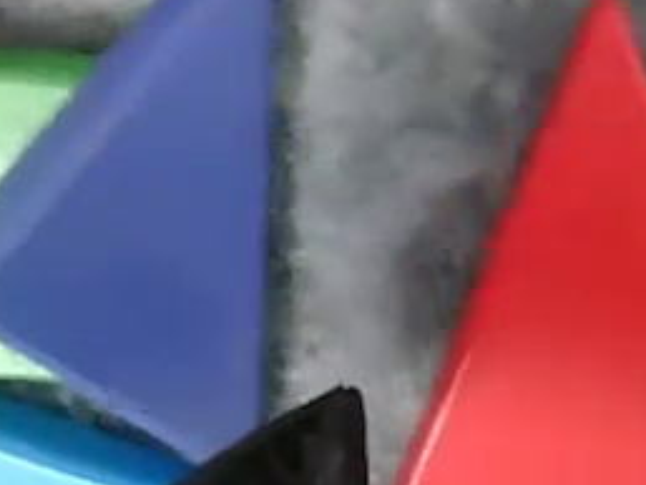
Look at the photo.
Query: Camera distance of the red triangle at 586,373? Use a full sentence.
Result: Seen from the camera, the red triangle at 586,373 lies at a depth of 12.8 centimeters.
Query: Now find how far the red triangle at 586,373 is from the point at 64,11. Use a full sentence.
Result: Measured point to point, the point at 64,11 and the red triangle at 586,373 are 7.0 centimeters apart.
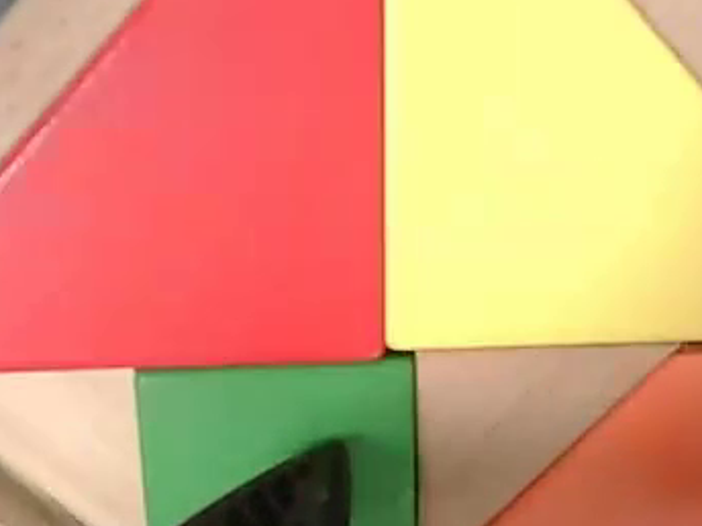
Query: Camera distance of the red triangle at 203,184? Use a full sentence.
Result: Seen from the camera, the red triangle at 203,184 lies at a depth of 10.8 centimeters.
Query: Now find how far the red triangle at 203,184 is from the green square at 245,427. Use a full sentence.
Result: Measured point to point, the green square at 245,427 and the red triangle at 203,184 are 3.1 centimeters apart.
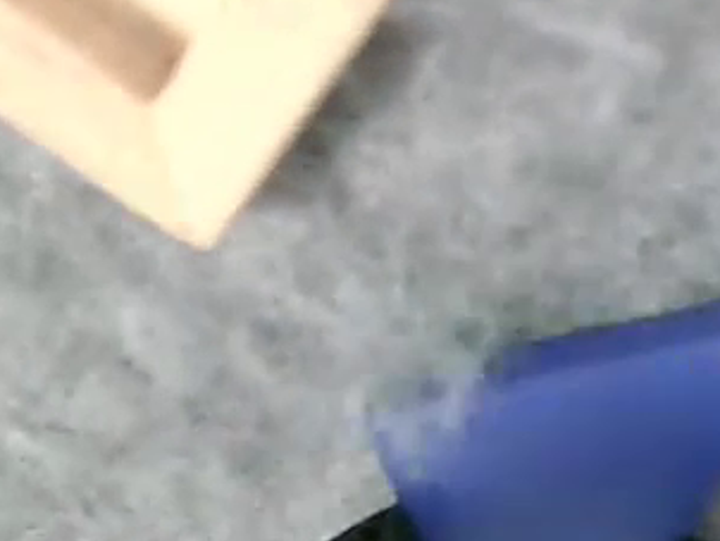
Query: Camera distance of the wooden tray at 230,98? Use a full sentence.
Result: Seen from the camera, the wooden tray at 230,98 lies at a depth of 9.2 centimeters.
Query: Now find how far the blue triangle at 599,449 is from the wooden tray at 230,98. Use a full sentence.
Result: Measured point to point, the wooden tray at 230,98 and the blue triangle at 599,449 are 4.9 centimeters apart.
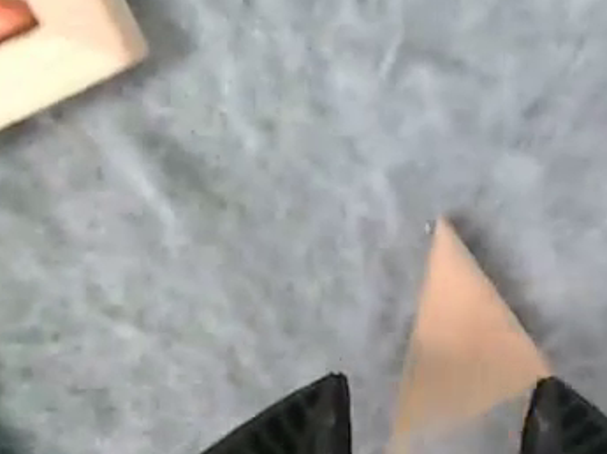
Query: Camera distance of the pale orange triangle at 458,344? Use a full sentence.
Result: Seen from the camera, the pale orange triangle at 458,344 lies at a depth of 14.0 centimeters.
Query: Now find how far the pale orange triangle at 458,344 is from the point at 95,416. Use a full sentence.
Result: Measured point to point, the point at 95,416 and the pale orange triangle at 458,344 are 6.8 centimeters apart.
